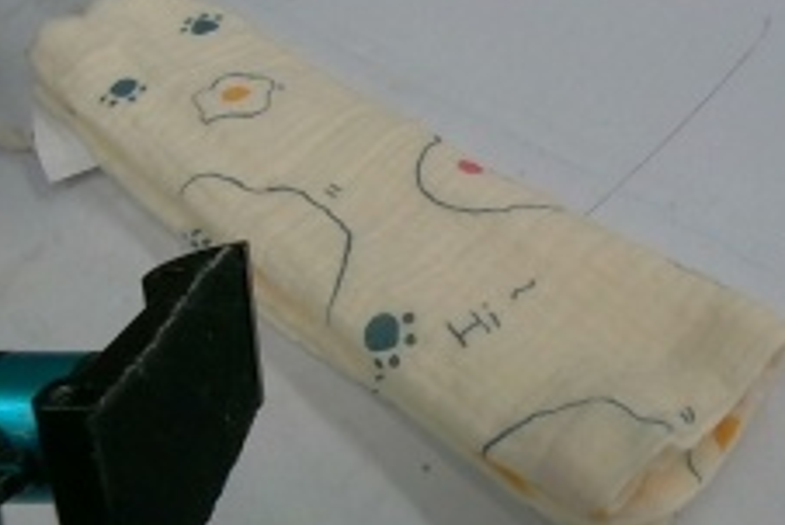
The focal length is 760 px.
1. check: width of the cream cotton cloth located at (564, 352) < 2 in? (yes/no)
no
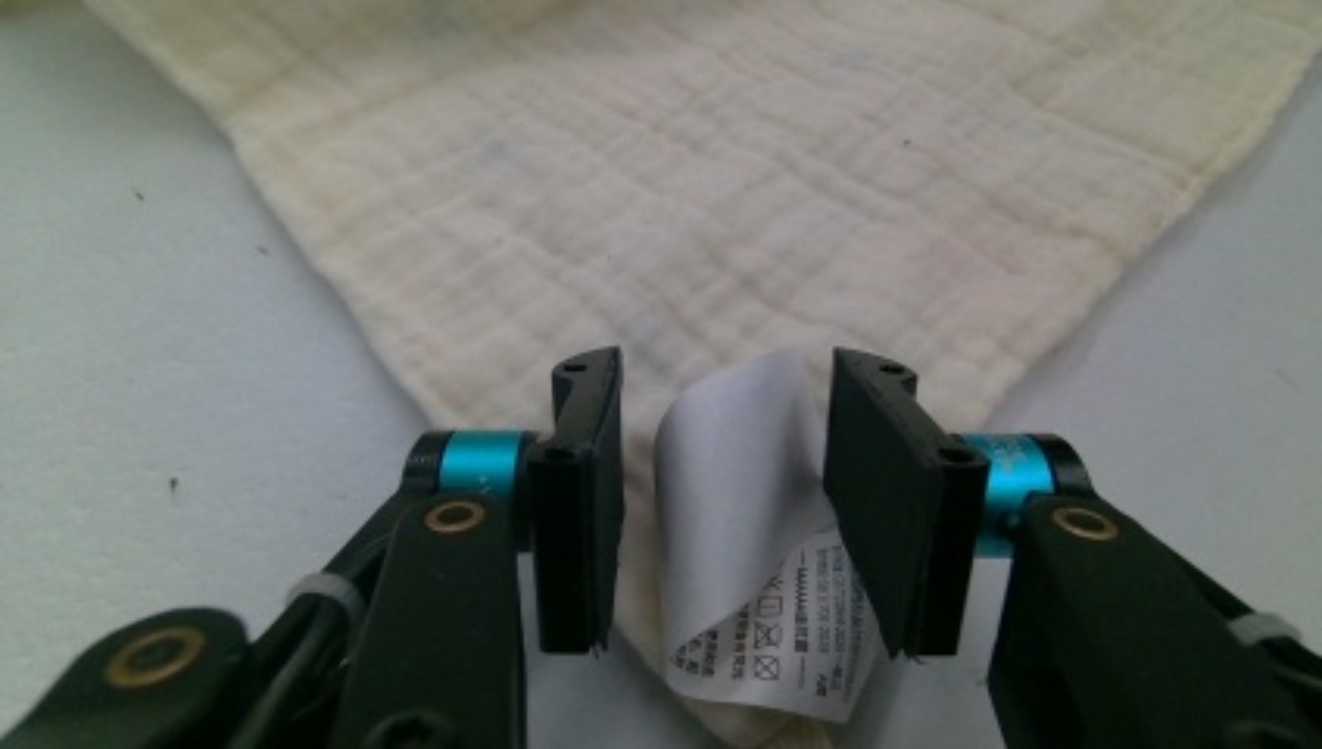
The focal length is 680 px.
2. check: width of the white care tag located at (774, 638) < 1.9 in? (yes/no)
yes
